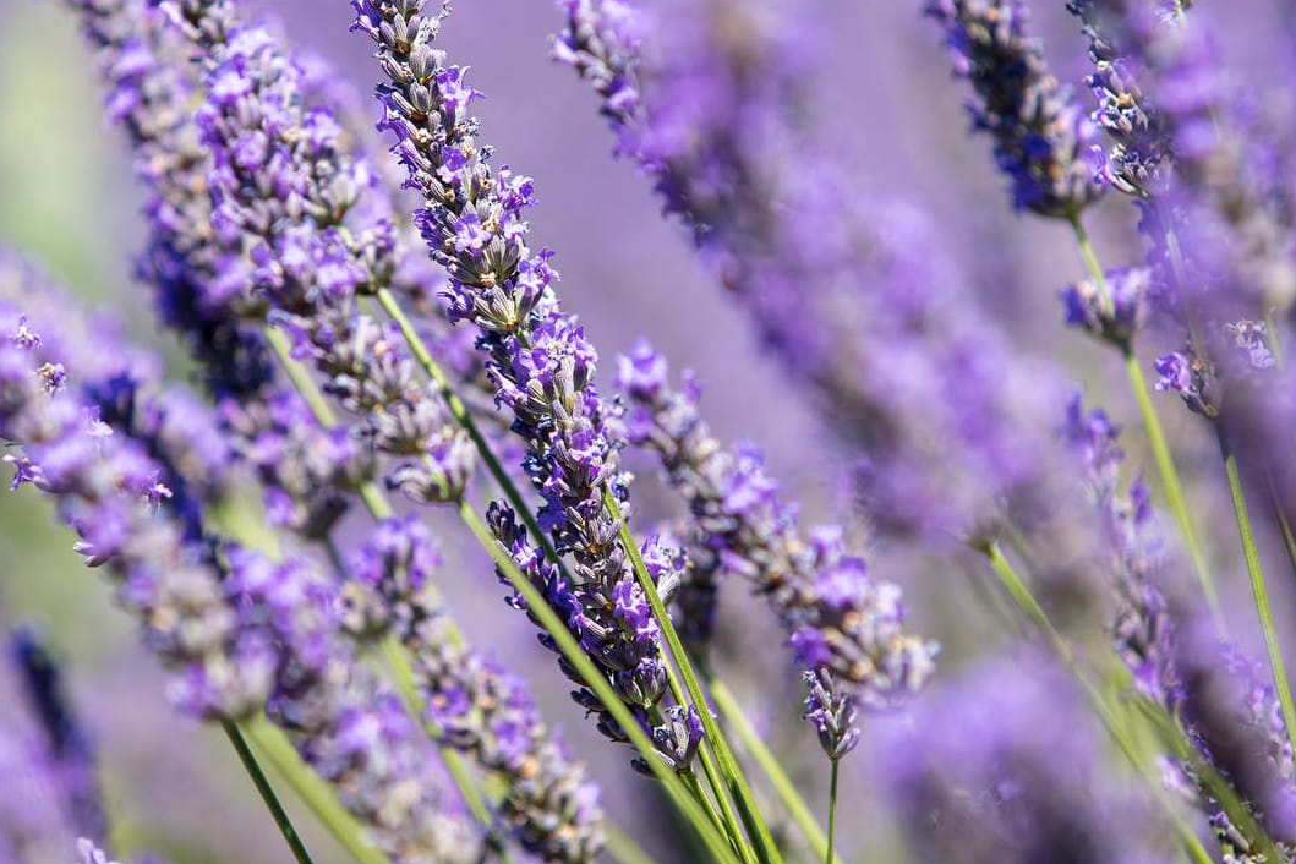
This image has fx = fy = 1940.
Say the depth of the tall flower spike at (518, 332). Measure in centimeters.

Somewhere near 15.7 centimeters.

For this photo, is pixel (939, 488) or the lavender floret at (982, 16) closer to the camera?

Pixel (939, 488), I think.

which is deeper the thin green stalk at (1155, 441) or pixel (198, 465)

Pixel (198, 465), I'd say.

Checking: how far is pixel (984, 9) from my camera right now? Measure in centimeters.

17.2 centimeters or so.

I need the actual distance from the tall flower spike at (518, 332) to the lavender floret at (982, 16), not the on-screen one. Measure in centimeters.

roughly 5.2 centimeters

